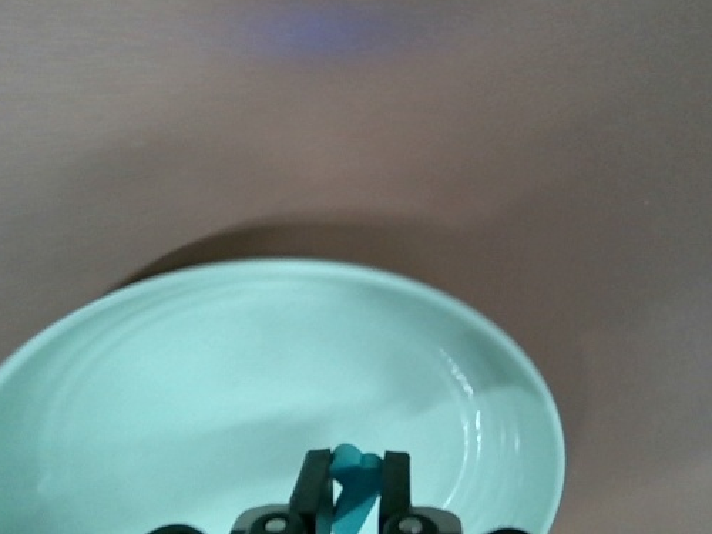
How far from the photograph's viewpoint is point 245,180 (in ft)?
0.522

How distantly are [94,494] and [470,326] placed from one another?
0.143 metres

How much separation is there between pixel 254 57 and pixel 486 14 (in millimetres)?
62

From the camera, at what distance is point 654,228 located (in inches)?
6.93

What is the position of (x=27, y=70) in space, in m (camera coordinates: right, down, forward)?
(-0.081, -0.049, 0.143)

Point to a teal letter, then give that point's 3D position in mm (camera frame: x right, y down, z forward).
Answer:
(351, 480), at (-1, 58, 149)

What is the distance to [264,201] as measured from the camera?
0.531 feet

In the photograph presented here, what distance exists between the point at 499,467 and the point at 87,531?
0.151 meters

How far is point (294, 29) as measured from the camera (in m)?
0.144

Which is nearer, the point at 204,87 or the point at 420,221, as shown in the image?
the point at 204,87

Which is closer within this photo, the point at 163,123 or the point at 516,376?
the point at 163,123

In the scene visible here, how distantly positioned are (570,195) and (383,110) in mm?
65

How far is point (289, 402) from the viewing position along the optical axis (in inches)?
7.41

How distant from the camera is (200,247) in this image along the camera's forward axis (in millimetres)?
166

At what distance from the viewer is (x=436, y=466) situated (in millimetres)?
206

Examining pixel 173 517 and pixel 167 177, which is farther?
pixel 173 517

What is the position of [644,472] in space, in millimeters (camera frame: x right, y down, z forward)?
(124, 89, 225)

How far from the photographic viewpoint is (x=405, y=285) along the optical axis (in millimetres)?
152
